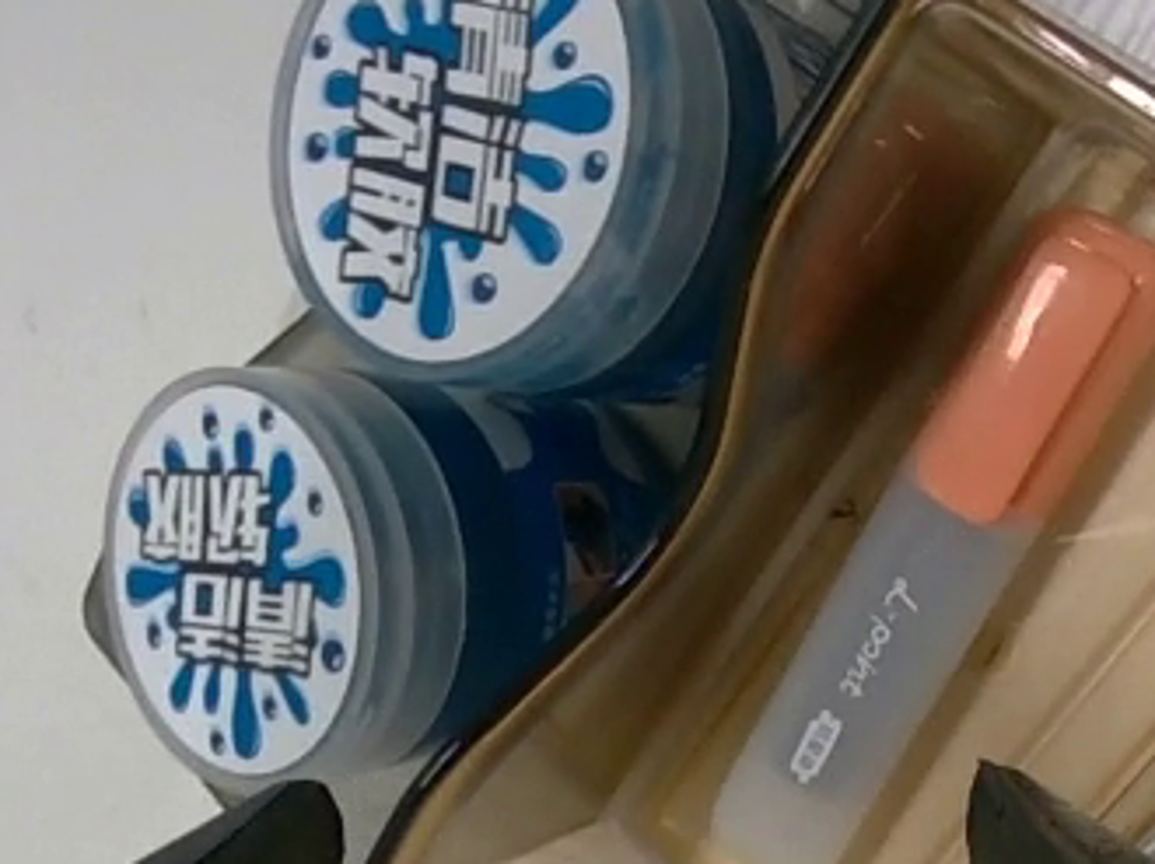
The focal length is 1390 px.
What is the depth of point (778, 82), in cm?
16.7
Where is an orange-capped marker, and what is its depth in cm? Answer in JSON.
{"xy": [1079, 320], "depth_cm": 18.7}
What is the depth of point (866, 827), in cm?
23.6
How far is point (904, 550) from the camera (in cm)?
20.7
